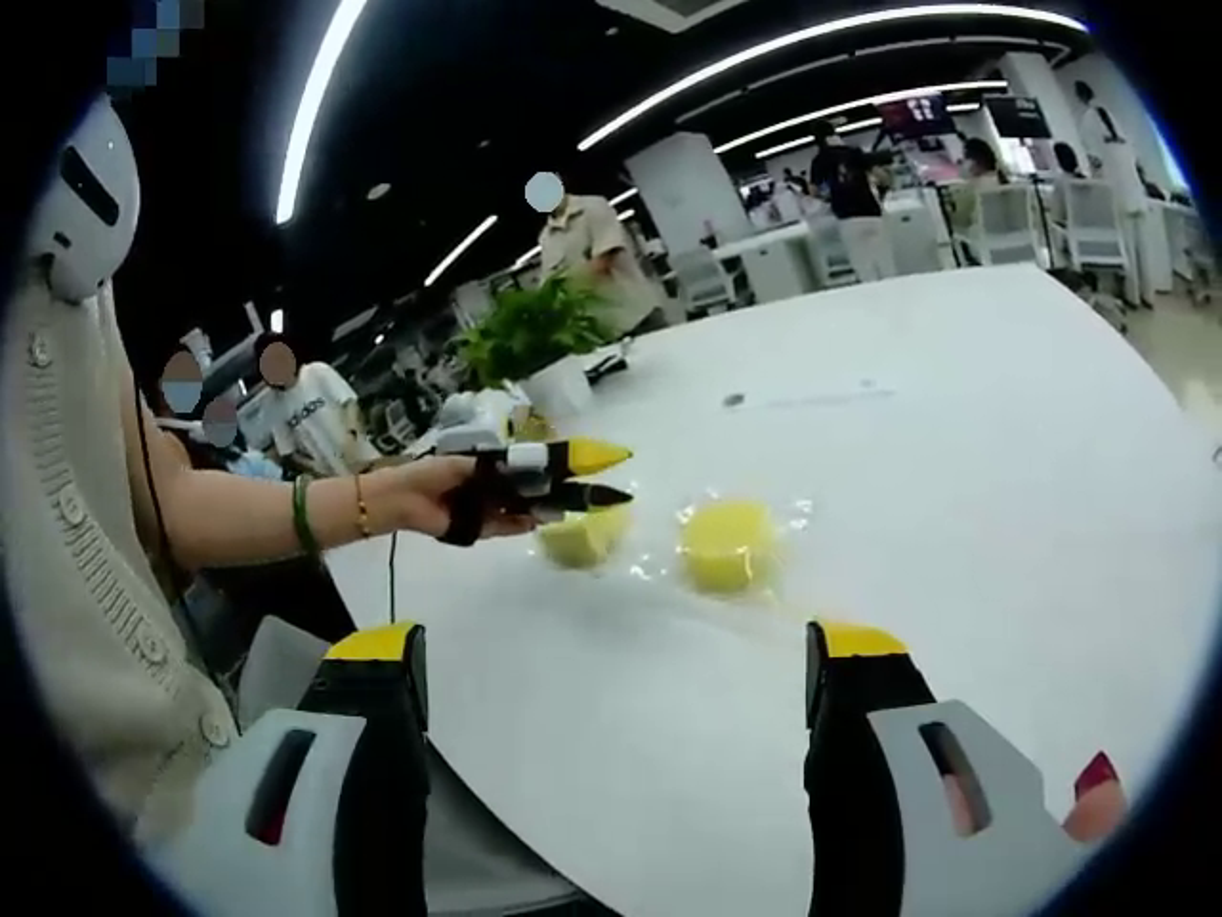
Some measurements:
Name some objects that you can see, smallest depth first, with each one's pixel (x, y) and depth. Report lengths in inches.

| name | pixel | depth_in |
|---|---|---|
| green bracelet | [306, 539] | 10.5 |
| yellow sponge | [726, 545] | 12.1 |
| yellow sponge | [581, 539] | 16.6 |
| green potted plant | [529, 339] | 31.6 |
| white office chair | [827, 247] | 95.9 |
| white office chair | [707, 287] | 127.3 |
| white office chair | [398, 425] | 205.1 |

